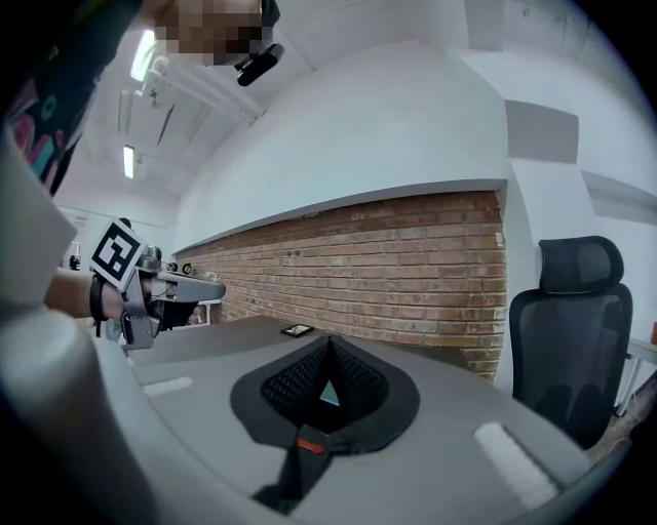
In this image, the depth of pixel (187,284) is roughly 15.1 centimeters.
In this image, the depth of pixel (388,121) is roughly 57.0 centimeters.
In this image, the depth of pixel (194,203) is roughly 205.9 centimeters.
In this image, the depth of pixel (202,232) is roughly 158.2 centimeters.
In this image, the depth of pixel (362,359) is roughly 7.4 centimeters.
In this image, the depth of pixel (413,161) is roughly 51.7 centimeters.
